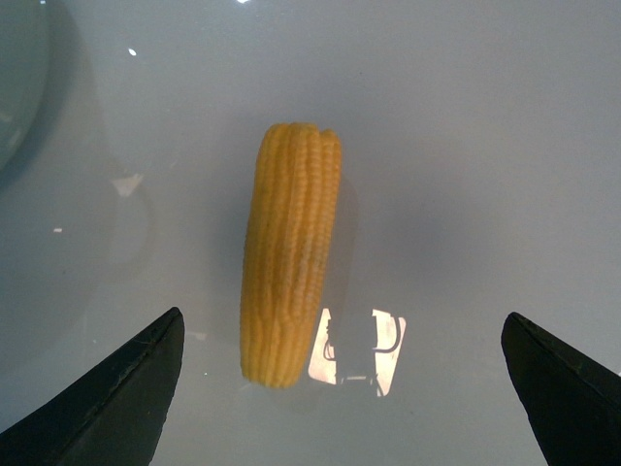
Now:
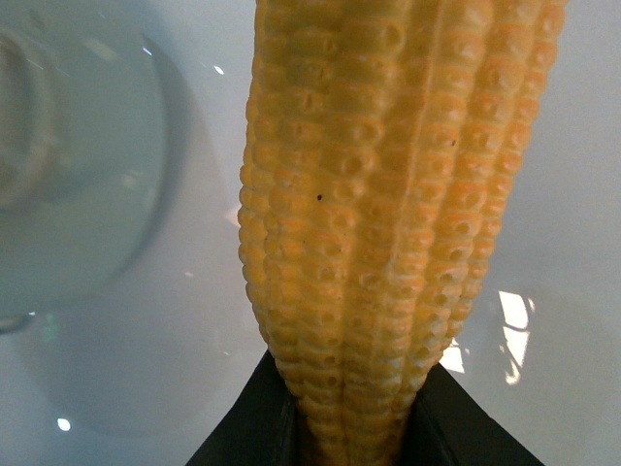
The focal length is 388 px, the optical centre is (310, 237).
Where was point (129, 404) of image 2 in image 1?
out of view
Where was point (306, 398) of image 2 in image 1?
moved
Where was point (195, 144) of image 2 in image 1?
[63, 73]
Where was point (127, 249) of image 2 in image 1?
out of view
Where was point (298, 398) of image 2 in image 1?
on the gripper
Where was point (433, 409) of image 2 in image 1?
on the gripper
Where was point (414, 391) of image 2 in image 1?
on the gripper
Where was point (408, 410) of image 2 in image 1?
on the gripper
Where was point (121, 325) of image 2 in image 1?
out of view
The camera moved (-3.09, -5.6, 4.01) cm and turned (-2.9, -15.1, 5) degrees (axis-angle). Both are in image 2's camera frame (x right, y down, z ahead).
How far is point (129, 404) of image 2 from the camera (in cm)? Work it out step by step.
Match in image 1: out of view, so can't triangulate
Estimated depth ≈ 29.4 cm
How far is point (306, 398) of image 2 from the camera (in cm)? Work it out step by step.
Match in image 1: it moved, so can't triangulate
Estimated depth ≈ 6.9 cm
